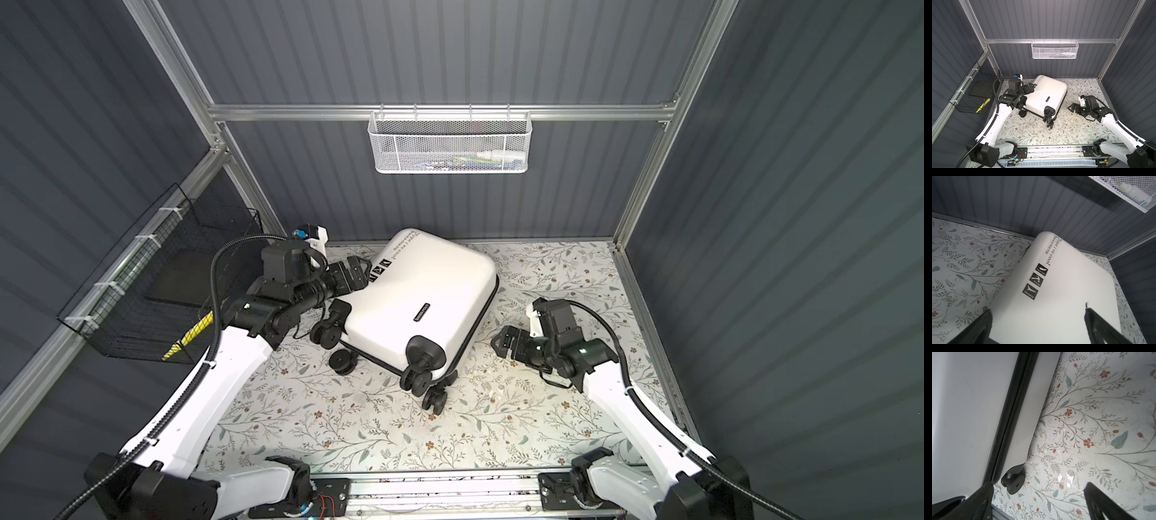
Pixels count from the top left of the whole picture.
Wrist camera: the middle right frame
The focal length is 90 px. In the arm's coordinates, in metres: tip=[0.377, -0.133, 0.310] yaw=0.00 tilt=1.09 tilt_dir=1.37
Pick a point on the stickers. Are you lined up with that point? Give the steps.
Stickers: pixel (1035, 281)
Spot straight below the gripper: (1019, 320)
Gap right in the picture ~ 0.026 m
Gap up in the picture ~ 0.068 m
Picture right, in the arm's axes = (cos(yaw), sin(yaw)) = (cos(0.00), sin(0.00)) = (1.000, 0.000)
Picture up, in the arm's axes = (-sin(yaw), cos(yaw)) = (0.000, 1.000)
Move = gap right * picture right + gap up * picture up = 0.026 * (1.000, 0.000) + 0.068 * (0.000, 1.000) = (0.026, 0.068) m
New position = tip + move = (0.377, -0.133) + (0.026, 0.068) = (0.403, -0.065) m
Distance to move = sqrt(0.026**2 + 0.068**2) = 0.073 m
Lined up (within 0.02 m)? 0.073 >= 0.02, so no
